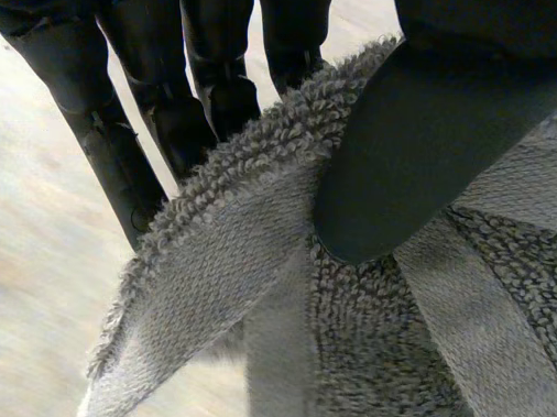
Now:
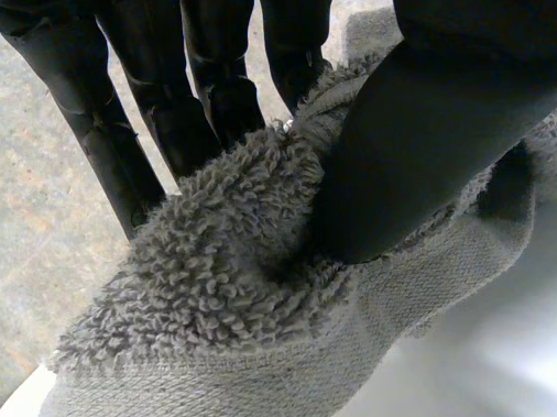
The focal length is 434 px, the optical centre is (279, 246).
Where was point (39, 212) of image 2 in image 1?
out of view
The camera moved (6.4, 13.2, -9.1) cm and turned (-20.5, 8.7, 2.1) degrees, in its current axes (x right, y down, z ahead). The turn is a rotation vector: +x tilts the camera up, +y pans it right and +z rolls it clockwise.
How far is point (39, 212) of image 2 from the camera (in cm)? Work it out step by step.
Same point in image 1: out of view, so can't triangulate
Depth by eye ~ 61.0 cm
